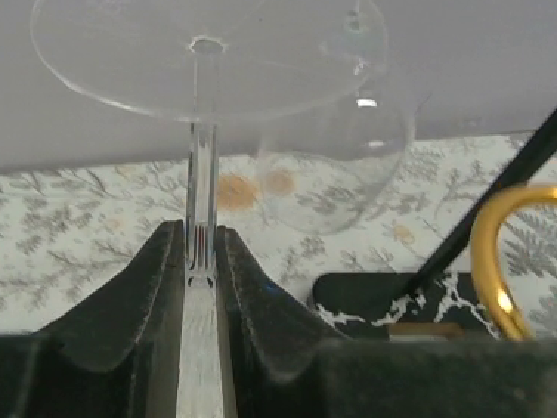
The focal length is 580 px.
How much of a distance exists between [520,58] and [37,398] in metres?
0.548

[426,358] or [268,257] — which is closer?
[426,358]

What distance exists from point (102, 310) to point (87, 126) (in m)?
0.374

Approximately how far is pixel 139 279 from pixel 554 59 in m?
0.523

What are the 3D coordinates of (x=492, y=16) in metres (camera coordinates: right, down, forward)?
(0.167, -0.151, 0.468)

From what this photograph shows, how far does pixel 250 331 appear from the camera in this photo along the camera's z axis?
8.2cm

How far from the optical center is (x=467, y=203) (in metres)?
0.500

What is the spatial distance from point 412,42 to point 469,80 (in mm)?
81

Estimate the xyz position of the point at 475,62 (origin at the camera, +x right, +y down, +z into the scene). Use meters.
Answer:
(0.164, -0.124, 0.502)

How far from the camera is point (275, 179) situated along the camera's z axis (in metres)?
0.479

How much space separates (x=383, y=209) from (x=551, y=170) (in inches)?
6.77

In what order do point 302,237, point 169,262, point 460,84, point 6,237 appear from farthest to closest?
1. point 460,84
2. point 302,237
3. point 6,237
4. point 169,262

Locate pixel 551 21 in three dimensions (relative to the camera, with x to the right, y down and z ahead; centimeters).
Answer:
(22.1, -15.3, 49.0)

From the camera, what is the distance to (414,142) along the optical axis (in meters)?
0.537

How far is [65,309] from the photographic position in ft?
1.236

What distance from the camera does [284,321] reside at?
87 millimetres

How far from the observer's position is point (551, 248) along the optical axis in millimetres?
485

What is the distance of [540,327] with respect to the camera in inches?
17.17

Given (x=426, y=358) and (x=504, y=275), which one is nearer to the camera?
(x=426, y=358)

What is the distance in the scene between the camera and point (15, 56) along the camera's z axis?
14.47 inches

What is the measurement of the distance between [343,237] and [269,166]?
0.086m

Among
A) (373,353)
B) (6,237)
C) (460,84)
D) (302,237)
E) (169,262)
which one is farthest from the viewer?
(460,84)
